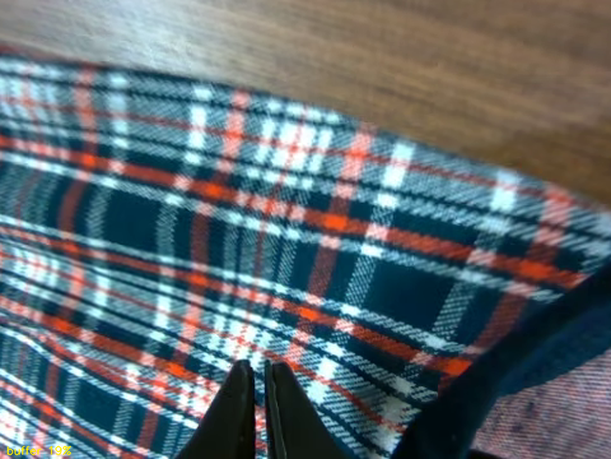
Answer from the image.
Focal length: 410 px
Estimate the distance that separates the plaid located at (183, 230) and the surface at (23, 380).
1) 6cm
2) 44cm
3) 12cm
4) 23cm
3

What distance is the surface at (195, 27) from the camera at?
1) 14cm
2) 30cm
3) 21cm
1

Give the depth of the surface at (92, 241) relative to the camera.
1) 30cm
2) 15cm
2

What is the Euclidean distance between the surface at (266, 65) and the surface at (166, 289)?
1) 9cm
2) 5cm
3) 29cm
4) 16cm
1

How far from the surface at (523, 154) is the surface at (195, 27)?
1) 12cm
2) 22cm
1

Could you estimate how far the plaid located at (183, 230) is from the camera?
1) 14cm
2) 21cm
1

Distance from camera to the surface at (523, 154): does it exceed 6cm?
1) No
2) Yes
2

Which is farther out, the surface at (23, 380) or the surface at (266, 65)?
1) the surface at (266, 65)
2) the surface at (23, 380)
2

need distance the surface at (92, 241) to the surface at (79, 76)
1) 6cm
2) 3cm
1

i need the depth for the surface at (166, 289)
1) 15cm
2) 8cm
1

